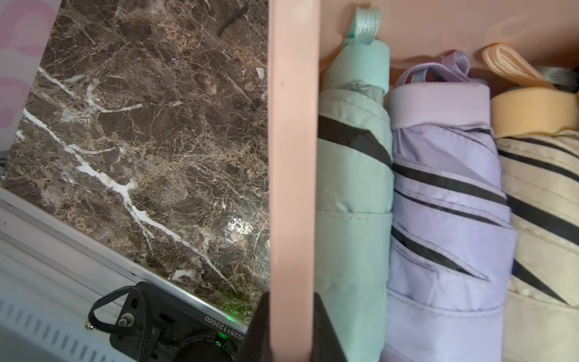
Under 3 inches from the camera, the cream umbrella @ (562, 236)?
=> No.
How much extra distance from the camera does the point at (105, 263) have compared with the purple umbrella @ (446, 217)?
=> Close to 5.1 inches.
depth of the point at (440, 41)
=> It's roughly 5.1 inches from the lens.
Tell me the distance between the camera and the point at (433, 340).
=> Maybe 4.4 inches.
